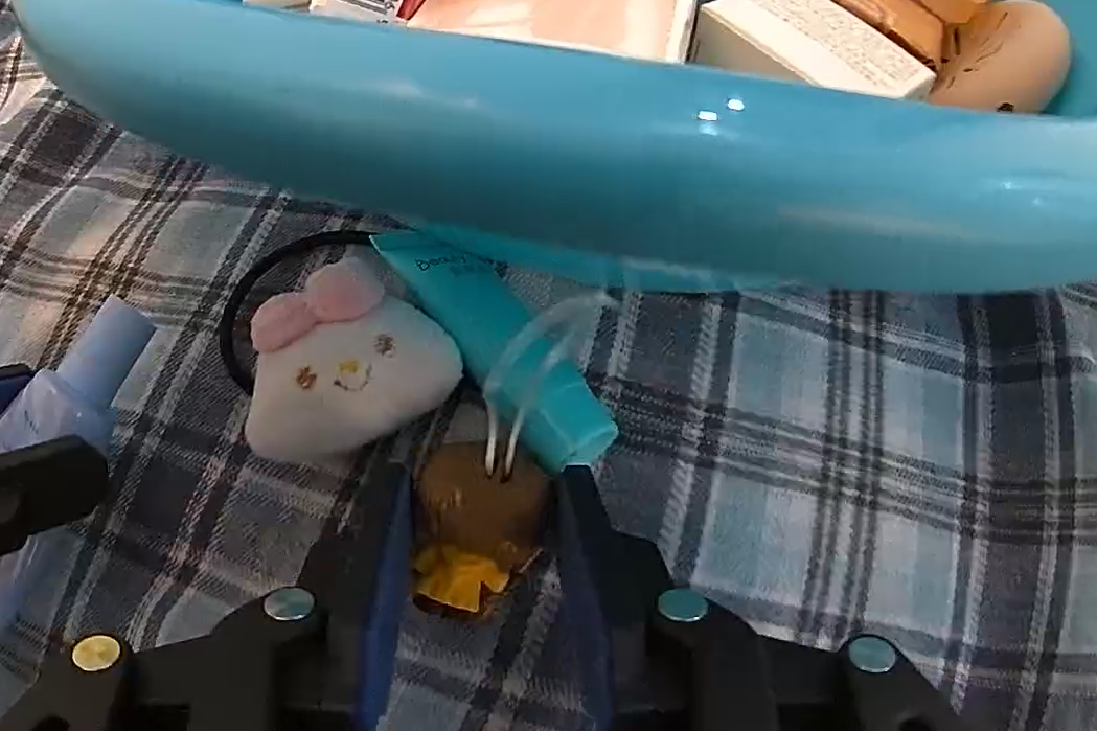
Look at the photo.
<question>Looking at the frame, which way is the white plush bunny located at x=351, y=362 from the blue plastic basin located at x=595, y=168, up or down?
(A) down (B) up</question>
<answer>A</answer>
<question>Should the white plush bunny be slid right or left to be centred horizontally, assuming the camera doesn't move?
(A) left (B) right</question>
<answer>B</answer>
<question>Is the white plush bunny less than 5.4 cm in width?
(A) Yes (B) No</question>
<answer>A</answer>
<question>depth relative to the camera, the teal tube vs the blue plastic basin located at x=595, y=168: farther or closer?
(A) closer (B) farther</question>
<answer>B</answer>
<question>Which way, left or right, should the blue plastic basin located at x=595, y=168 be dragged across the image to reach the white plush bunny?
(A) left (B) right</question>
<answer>A</answer>
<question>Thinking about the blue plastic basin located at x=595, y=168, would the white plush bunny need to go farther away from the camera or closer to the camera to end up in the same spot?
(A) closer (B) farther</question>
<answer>A</answer>
